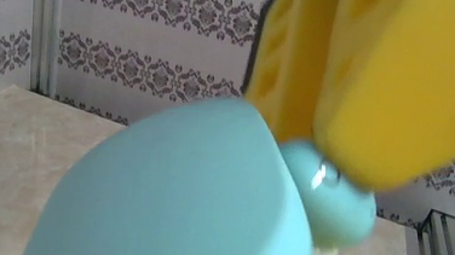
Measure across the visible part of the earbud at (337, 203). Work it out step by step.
Actual size ≈ 1.5 cm
Edges: (321, 156), (352, 245)
Size in pixels = √((352 - 321)² + (245 - 156)²) = 94 px
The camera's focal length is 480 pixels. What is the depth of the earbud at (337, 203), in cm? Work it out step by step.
Depth = focal length · actual size / size in pixels = 480 · 1.5 / 94 = 7.7 cm
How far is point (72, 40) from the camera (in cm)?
89.5
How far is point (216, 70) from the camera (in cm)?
80.6
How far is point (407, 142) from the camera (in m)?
0.073
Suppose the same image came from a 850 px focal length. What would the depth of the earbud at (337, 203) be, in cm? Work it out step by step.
Depth = focal length · actual size / size in pixels = 850 · 1.5 / 94 = 13.6 cm
